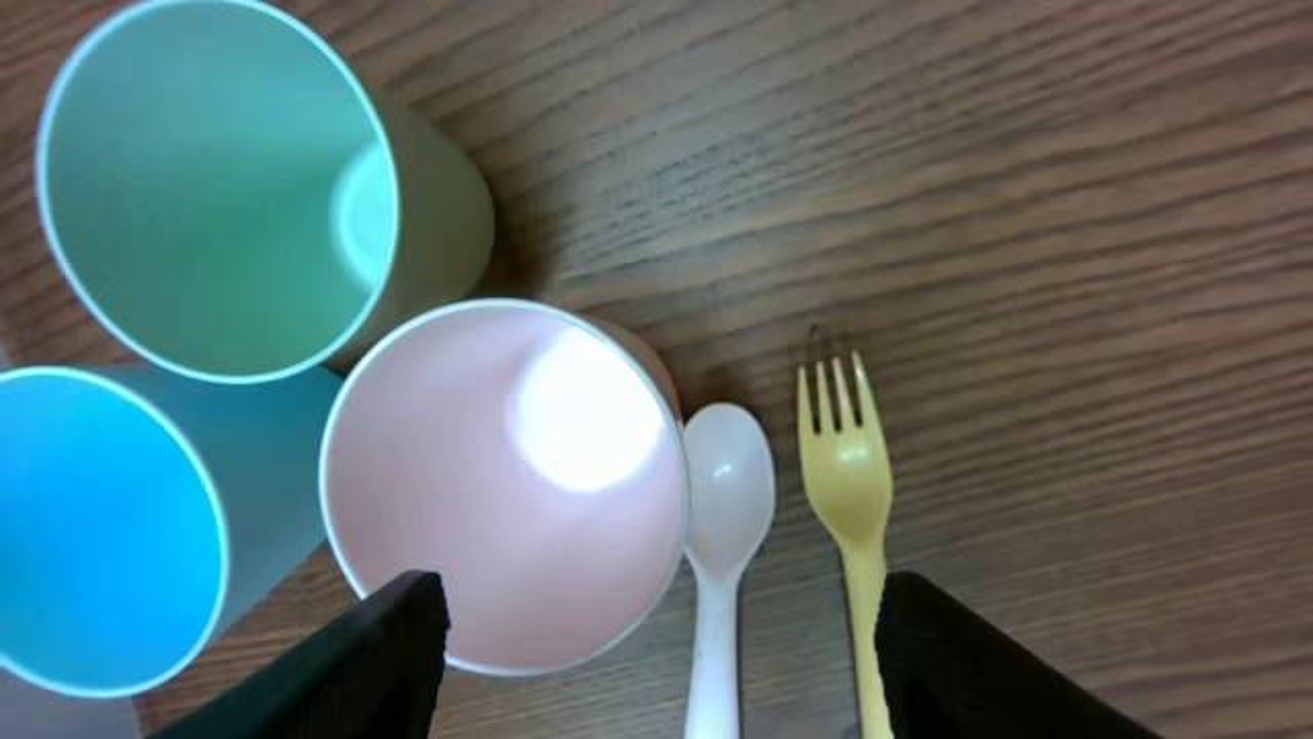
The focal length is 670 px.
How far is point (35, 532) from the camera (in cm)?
16.6
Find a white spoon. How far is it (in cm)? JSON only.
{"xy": [731, 469], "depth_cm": 19.8}
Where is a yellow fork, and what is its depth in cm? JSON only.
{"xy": [842, 448], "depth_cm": 19.7}
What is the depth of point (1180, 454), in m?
0.190
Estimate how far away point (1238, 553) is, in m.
0.192
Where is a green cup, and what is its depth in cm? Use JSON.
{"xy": [267, 208], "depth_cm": 18.9}
